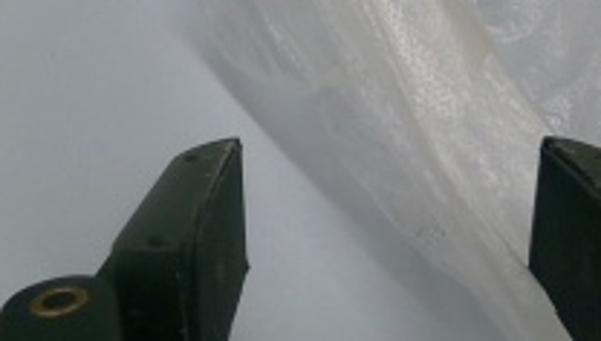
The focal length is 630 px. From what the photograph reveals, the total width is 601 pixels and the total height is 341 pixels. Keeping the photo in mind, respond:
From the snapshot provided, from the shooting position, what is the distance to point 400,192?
6.99 inches

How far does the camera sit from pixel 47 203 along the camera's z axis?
0.21 metres

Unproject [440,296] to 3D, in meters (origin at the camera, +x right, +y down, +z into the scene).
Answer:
(0.037, 0.033, 0.164)

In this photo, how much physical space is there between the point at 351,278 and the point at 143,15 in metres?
0.12

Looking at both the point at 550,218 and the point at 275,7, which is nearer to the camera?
the point at 550,218

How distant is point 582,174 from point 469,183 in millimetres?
87

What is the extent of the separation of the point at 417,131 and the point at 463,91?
0.02 metres

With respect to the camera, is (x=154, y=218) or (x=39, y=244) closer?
(x=154, y=218)

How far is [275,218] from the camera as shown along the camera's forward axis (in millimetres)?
186

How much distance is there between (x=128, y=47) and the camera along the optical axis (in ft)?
0.74

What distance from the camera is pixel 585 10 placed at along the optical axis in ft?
0.62

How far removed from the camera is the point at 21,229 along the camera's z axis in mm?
206

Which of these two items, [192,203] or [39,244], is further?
[39,244]

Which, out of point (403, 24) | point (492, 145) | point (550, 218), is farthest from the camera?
point (403, 24)

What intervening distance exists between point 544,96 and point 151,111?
0.411ft

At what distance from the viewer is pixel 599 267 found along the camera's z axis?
80mm

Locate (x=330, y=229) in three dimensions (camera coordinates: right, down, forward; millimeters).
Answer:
(9, 17, 180)

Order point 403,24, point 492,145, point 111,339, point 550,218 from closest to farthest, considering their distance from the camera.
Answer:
1. point 111,339
2. point 550,218
3. point 492,145
4. point 403,24

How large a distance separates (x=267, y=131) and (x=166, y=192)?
112 millimetres

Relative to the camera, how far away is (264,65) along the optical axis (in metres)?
0.21

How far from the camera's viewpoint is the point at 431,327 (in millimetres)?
161

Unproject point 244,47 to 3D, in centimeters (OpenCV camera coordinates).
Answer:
(-1.8, -4.1, 21.4)

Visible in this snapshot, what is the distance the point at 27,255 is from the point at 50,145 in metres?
0.04
